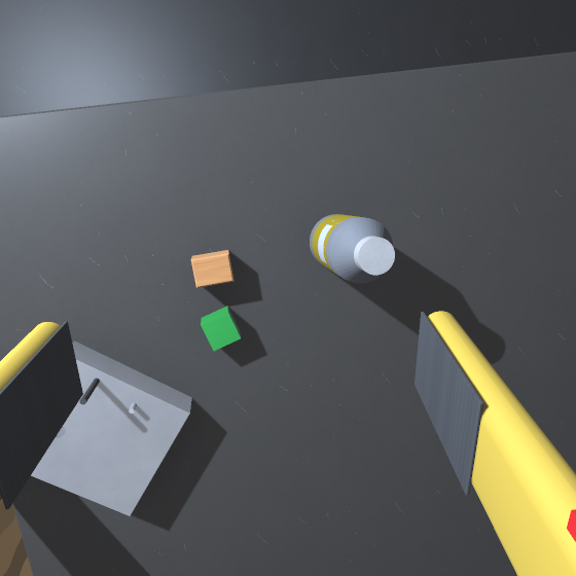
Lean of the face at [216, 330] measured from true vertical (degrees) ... 90
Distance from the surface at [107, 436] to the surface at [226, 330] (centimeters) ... 15
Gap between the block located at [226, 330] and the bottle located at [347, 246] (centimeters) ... 10
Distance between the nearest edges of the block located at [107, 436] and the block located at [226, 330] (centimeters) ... 6
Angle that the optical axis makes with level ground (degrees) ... 77
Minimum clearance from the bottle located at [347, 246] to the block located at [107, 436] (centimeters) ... 20
